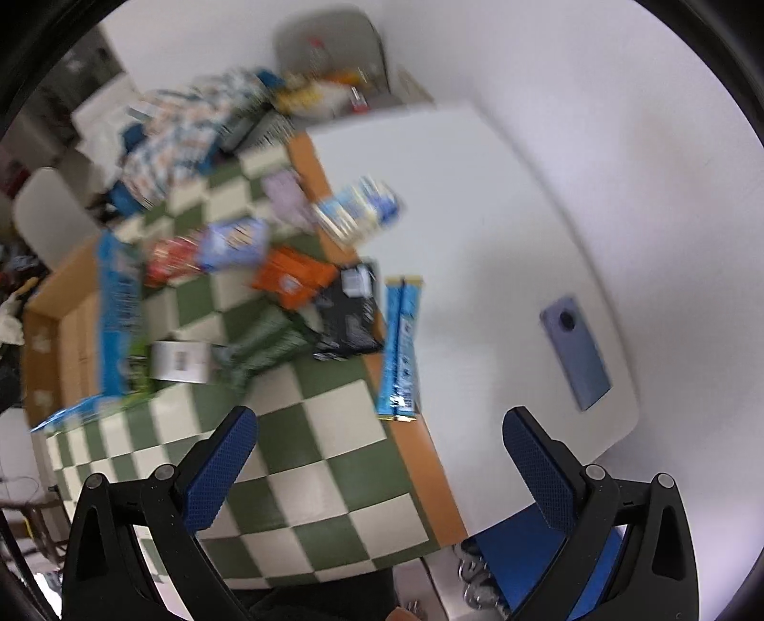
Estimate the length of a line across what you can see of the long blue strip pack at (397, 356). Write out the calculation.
True size ≈ 17.8 cm
Edges: (396, 421), (400, 277)
Size in the image = sqrt((400 - 396)^2 + (421 - 277)^2) = 144 px
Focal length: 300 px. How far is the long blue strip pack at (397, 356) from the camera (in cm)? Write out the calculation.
Distance = focal length * true size / size in the image = 300 * 17.8 / 144 = 37.1 cm
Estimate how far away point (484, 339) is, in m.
0.361
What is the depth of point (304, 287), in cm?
35.3
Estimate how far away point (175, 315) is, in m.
0.362
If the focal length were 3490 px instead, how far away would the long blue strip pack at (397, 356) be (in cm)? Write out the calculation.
Distance = focal length * true size / size in the image = 3490 * 17.8 / 144 = 431.4 cm
